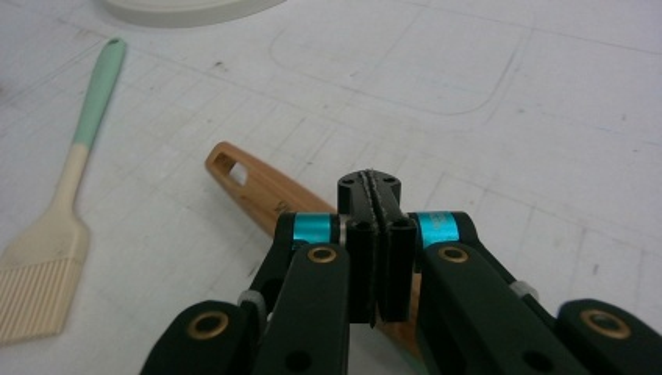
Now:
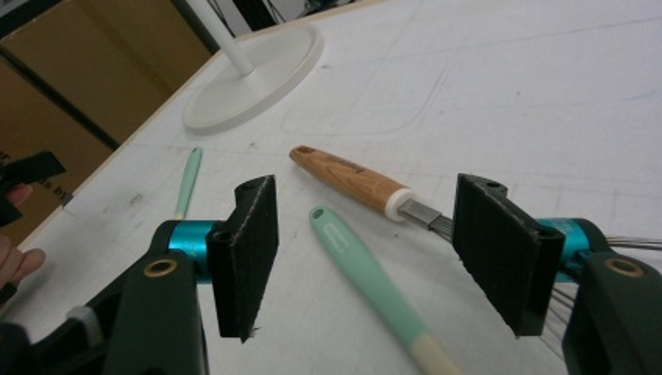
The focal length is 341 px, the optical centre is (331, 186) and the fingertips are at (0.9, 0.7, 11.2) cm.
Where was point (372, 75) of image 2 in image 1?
[410, 23]
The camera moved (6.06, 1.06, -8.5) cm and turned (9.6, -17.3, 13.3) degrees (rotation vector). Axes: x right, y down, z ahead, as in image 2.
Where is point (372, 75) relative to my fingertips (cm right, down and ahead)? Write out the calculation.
Same point in image 1: (410, 23)
Lens distortion: small
With the camera's turn undone = (410, 23) rotated by (-9.6, 17.3, -13.3) degrees = (482, 50)
Shift in x = 482 - 372 = 110 px
Pixels from centre = 482 - 331 = 151 px
Depth = (focal length * move right - pixels from centre * move ahead) / shift = (341 * 6.06 - 151 * (-8.5)) / 110 = (2066.46 - (-1283.5)) / 110 = 3349.96 / 110 = 30.5 cm
Right of the camera = (x - centre x) * depth / focal length = (372 - 331) * 30.5 / 341 = 3.7 cm
Down from the camera = (y - centre y) * depth / focal length = (75 - 186) * 30.5 / 341 = -9.9 cm
Offset = (right, down, depth) - fingertips = (3.7, -9.9, 30.5) - (0.9, 0.7, 11.2) = (2.8, -10.6, 19.3) cm
Is that point where the fingertips would close? no
